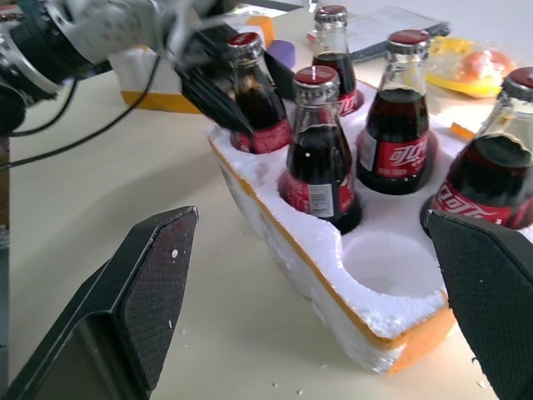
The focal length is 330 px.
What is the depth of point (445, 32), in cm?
64.4
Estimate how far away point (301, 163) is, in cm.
22.8
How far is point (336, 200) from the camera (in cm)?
24.4
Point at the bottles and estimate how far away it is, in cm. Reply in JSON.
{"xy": [402, 117], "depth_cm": 22.9}
